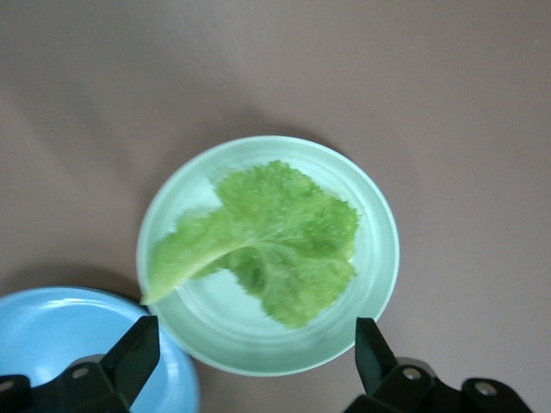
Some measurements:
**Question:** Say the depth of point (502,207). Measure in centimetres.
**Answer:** That's 28.2 centimetres.

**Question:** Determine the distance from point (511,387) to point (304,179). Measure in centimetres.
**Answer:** It comes to 30.0 centimetres.

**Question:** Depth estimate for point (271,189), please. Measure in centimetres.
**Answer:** About 25.4 centimetres from the camera.

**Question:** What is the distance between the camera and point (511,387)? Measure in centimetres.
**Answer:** That's 32.8 centimetres.

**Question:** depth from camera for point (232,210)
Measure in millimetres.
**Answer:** 255 millimetres from the camera.

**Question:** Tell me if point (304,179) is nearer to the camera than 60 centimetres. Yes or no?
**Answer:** Yes

